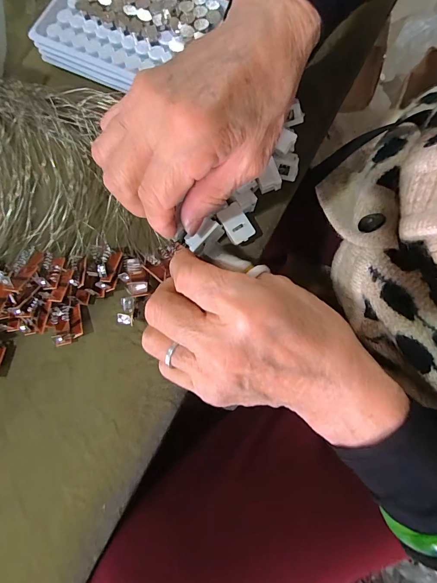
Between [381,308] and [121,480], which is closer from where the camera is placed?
[121,480]

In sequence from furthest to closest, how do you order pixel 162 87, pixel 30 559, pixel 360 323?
1. pixel 360 323
2. pixel 30 559
3. pixel 162 87

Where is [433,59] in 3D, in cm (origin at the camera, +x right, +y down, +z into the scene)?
(50.5, -54.5, 76.4)

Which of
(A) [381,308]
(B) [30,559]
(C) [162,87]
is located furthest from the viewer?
(A) [381,308]

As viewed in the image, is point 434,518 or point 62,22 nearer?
point 434,518

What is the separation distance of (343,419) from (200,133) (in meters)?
0.159

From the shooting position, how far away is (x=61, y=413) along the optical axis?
21.3 centimetres

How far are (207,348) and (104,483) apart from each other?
126mm

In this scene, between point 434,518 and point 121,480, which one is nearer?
point 434,518

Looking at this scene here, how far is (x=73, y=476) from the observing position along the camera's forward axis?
0.206m

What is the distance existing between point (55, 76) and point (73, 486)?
308 millimetres

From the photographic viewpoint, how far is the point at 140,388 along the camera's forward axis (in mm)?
217

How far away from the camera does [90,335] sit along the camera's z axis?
0.738 feet

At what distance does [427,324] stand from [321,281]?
6.89 inches

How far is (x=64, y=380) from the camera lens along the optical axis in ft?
0.715

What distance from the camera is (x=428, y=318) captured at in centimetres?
23.9

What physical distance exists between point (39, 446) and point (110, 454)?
4.6 centimetres

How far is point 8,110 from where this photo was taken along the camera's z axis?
250 millimetres

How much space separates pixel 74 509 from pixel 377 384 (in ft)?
0.637

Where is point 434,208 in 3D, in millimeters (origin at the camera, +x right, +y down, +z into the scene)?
(116, -44, 174)

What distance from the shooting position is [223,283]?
0.152 m

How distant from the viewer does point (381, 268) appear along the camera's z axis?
0.831ft

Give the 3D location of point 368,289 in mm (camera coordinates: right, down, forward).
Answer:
(118, -1, 255)
